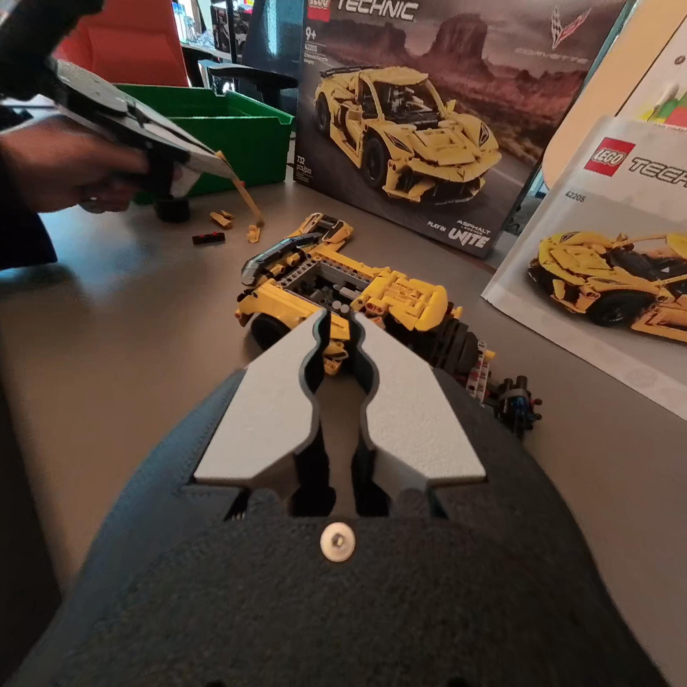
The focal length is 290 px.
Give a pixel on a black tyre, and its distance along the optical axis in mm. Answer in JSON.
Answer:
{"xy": [172, 209], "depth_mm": 380}

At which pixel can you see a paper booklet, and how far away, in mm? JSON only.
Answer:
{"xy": [594, 260], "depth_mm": 283}

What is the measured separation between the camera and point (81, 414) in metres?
0.197

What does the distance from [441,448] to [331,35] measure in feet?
1.863

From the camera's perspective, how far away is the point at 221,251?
14.20 inches

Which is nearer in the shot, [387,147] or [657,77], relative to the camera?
[657,77]

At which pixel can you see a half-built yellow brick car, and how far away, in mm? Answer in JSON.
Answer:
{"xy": [371, 293], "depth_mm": 222}

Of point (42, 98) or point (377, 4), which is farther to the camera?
point (377, 4)

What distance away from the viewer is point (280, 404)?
8.2cm

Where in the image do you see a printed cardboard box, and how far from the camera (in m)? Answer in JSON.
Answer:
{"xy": [446, 111], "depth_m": 0.374}

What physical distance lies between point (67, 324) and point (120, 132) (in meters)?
0.175

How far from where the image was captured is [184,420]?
0.077 m

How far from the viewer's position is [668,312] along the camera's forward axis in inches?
10.35

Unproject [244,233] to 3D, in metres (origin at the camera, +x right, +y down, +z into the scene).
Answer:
(-0.137, -0.152, 0.398)

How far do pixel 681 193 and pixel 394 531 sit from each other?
1.186ft

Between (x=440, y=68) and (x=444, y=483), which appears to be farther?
(x=440, y=68)

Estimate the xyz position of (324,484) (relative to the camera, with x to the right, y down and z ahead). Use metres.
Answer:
(-0.012, 0.092, 0.188)

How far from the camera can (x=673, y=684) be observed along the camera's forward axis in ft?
0.478

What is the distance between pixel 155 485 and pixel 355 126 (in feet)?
1.746

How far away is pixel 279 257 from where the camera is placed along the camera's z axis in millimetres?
264

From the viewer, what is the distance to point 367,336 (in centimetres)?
11.3
